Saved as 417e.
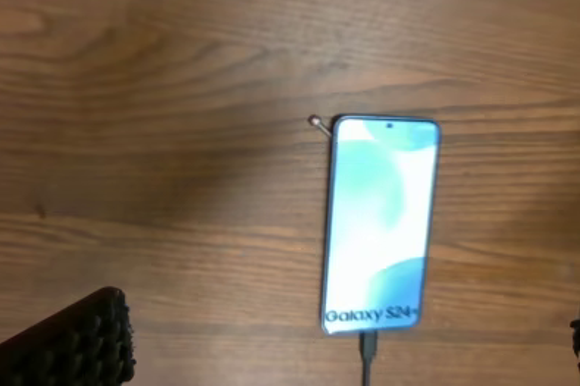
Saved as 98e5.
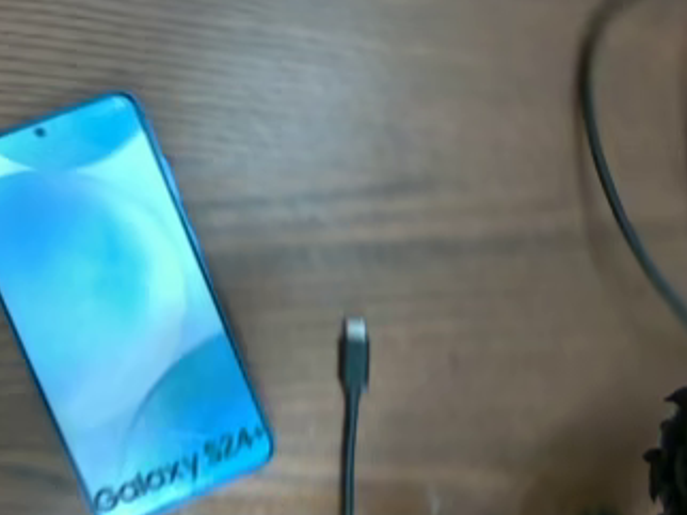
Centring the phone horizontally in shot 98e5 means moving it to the right.
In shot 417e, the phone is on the right.
